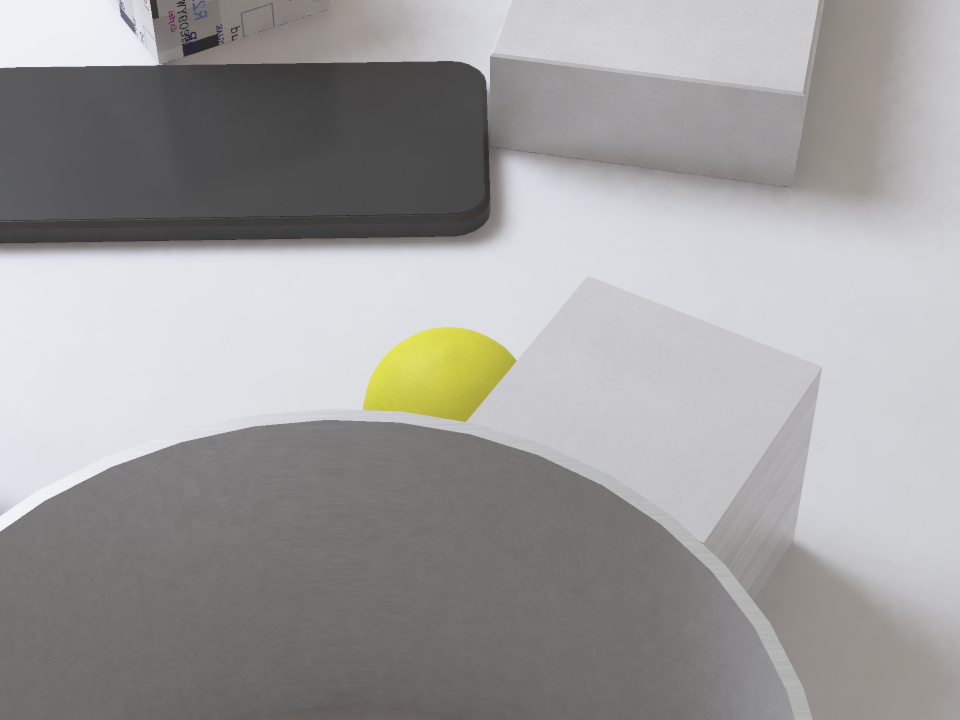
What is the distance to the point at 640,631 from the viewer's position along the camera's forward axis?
39.0 centimetres

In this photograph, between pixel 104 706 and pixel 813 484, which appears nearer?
pixel 104 706

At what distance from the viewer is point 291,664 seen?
1.428ft

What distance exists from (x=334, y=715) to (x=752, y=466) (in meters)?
0.110

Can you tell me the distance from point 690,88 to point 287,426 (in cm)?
22.5

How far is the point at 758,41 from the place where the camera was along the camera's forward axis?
57.8cm

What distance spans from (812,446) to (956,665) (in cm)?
7.4

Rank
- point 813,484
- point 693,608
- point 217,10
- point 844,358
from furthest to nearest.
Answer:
point 217,10 > point 844,358 > point 813,484 > point 693,608

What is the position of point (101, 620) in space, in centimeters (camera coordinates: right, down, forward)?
(-7.7, 5.3, 40.0)

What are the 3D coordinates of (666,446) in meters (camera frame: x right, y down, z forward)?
(0.041, 0.019, 0.427)

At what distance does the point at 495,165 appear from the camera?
1.944ft

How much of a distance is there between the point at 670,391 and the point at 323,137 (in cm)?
19.0

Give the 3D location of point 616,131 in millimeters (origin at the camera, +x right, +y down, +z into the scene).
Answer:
(40, -68, 583)

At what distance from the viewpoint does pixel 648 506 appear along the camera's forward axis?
36.9 cm

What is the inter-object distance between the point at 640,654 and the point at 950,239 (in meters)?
0.223

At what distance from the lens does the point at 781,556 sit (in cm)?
48.1

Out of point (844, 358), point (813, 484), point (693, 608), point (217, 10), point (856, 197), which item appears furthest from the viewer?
point (217, 10)

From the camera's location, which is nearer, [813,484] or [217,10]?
[813,484]

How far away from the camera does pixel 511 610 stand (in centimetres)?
41.3

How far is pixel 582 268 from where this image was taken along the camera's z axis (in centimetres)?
55.9

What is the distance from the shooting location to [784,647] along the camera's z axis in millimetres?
463

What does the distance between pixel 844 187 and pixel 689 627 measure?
244 mm

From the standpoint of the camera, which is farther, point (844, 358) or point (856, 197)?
point (856, 197)
